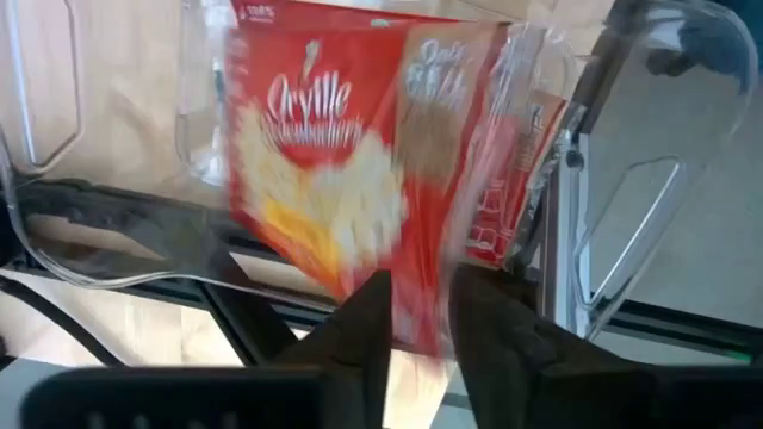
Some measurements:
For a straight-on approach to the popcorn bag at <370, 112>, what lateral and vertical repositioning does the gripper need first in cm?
Just 1.8 centimetres left and 3.9 centimetres up.
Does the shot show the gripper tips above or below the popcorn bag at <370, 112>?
In the shot, the gripper tips are below the popcorn bag at <370, 112>.
